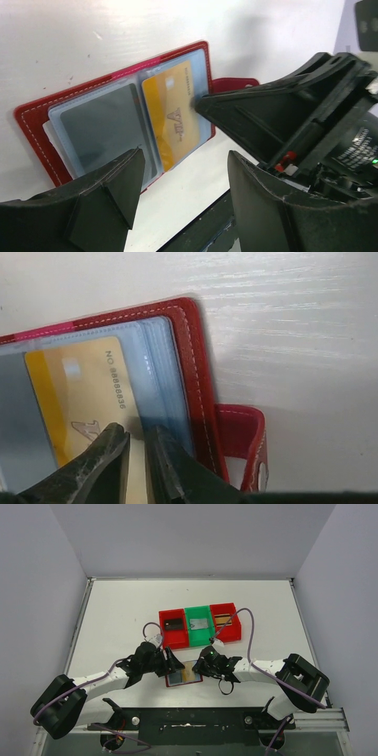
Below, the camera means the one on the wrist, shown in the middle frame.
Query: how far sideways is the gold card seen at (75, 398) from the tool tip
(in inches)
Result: left 1.1 in
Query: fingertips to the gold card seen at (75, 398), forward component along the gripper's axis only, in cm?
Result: 2.2 cm
